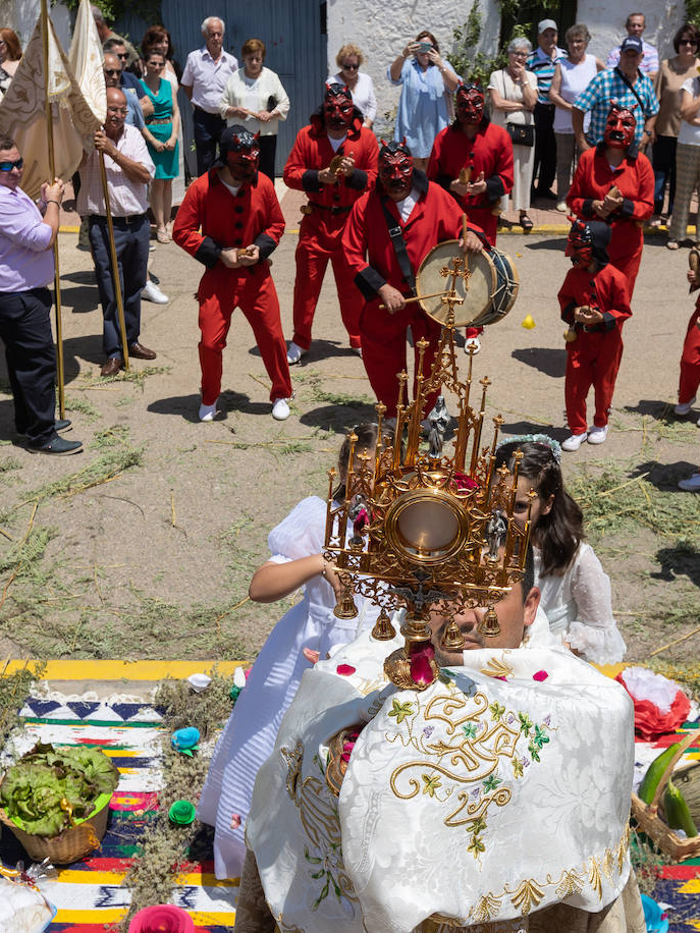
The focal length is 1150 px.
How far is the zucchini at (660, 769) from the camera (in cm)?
487.9
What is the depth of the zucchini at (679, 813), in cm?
477.0
